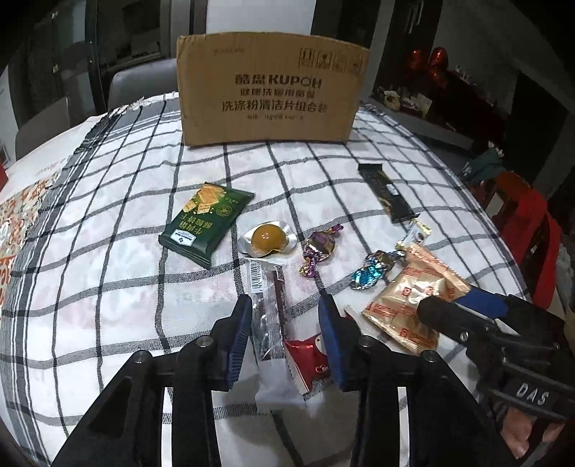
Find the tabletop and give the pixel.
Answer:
[107,251]

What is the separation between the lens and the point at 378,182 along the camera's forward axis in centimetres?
23.8

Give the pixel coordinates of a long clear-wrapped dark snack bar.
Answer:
(267, 316)

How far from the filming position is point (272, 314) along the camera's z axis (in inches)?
5.10

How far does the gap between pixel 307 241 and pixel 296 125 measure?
6.99 inches

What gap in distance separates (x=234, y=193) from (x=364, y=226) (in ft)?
0.419

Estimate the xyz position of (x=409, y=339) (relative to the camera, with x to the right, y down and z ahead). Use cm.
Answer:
(8.4, 6.4, 12.2)

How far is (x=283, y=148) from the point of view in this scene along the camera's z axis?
0.271 meters

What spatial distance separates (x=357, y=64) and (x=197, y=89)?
0.193 metres

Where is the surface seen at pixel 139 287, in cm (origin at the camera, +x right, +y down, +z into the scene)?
(-11.2, 3.3, 14.1)

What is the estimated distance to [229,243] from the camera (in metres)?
0.175

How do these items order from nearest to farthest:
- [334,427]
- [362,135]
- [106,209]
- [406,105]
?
[334,427]
[106,209]
[362,135]
[406,105]

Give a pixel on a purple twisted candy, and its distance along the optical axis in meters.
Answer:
(318, 249), 0.164 meters

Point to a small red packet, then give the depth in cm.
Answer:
(308, 359), 11.3 cm

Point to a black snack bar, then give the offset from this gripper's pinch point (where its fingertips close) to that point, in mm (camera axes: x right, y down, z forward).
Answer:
(386, 192), offset (117, -95, 98)

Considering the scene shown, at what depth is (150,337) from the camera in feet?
0.397

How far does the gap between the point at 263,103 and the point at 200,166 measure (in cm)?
10.7

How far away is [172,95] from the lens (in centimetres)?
41.8

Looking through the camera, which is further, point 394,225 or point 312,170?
point 312,170

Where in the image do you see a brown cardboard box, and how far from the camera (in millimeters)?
(271, 88), 211 millimeters

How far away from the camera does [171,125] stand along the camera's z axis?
303mm

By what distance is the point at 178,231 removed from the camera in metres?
0.162

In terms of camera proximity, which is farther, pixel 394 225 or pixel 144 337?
pixel 394 225
